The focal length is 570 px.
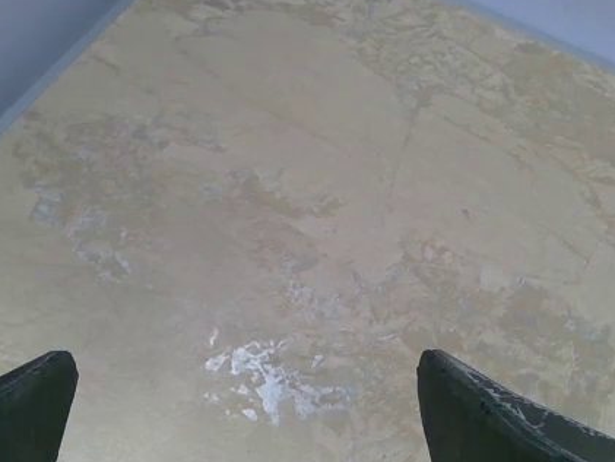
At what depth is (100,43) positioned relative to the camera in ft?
1.30

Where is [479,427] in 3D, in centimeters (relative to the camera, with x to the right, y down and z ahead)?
(3.2, 3.7, 10.5)

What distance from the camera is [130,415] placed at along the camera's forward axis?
0.902 feet

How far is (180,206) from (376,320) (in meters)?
0.13

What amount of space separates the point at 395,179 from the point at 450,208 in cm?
4.0

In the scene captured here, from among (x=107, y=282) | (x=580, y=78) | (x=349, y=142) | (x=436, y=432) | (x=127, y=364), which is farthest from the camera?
(x=580, y=78)

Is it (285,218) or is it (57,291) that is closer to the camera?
(57,291)

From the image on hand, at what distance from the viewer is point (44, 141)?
349mm

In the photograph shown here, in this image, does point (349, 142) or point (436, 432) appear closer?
point (436, 432)

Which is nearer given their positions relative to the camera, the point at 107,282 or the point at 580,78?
the point at 107,282

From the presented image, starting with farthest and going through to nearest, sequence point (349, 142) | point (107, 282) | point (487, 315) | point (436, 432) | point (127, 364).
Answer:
point (349, 142)
point (487, 315)
point (107, 282)
point (127, 364)
point (436, 432)

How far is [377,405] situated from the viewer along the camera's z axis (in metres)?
0.30

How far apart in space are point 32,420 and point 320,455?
19.2cm

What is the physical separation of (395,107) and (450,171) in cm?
6.2

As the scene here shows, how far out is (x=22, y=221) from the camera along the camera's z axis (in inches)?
12.56

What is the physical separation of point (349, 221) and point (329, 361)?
91 millimetres

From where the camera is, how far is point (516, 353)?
325 mm

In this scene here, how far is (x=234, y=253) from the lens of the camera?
0.33m

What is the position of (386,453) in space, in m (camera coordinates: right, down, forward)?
(0.040, 0.114, 0.285)

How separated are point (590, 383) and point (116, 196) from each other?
0.29 m

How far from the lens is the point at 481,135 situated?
15.95 inches

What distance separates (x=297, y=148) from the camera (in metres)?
0.38

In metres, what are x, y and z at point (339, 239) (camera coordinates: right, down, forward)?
(0.019, 0.005, 0.345)
